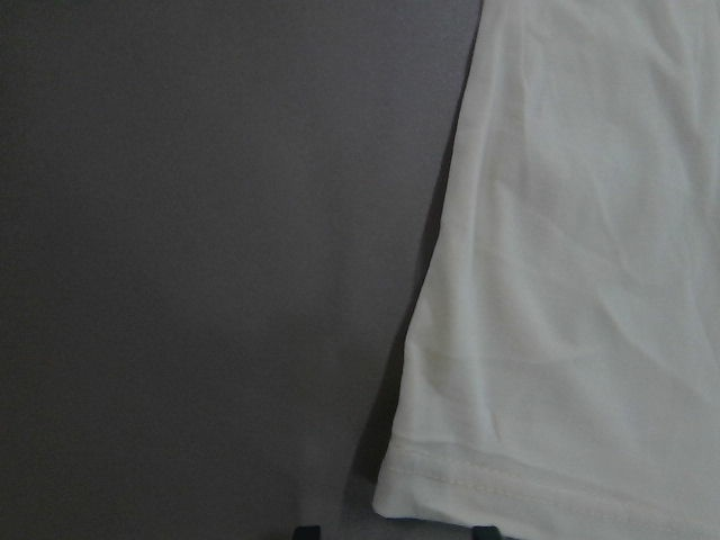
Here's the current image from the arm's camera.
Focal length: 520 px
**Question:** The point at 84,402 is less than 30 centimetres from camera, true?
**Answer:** yes

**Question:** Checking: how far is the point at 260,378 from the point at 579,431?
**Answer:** 11.6 centimetres

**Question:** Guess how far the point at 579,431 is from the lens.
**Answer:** 18.8 centimetres

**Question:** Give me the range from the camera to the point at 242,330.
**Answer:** 15.3 centimetres

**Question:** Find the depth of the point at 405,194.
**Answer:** 16.9 centimetres

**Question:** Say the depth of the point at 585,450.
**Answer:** 18.8 centimetres

